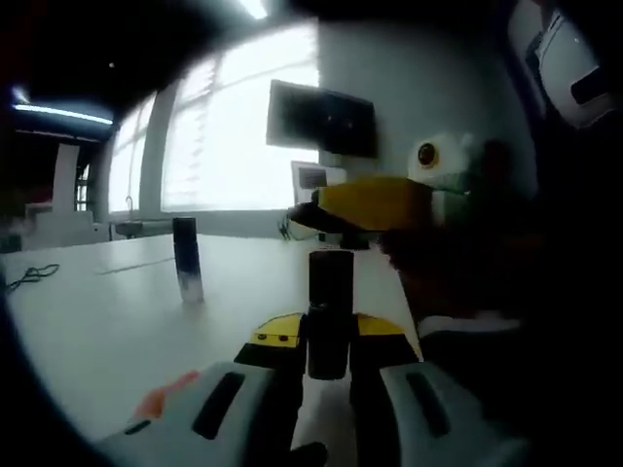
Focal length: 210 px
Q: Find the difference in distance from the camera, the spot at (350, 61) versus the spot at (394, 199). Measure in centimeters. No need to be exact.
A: Roughly 107 cm farther from the camera.
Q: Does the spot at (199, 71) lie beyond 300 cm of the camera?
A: No.
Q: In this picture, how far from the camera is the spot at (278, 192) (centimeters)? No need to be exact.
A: Around 139 cm.
